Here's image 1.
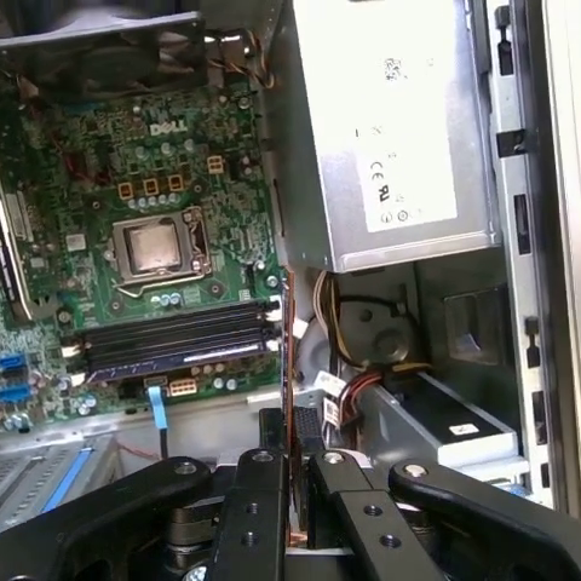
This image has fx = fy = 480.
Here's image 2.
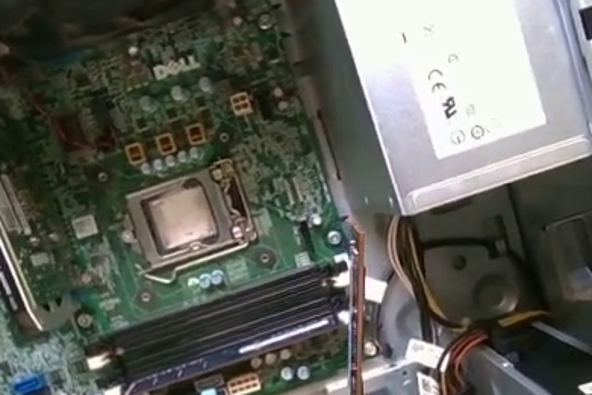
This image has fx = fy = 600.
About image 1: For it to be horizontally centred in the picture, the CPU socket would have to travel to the right.
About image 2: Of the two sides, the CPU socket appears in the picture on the left.
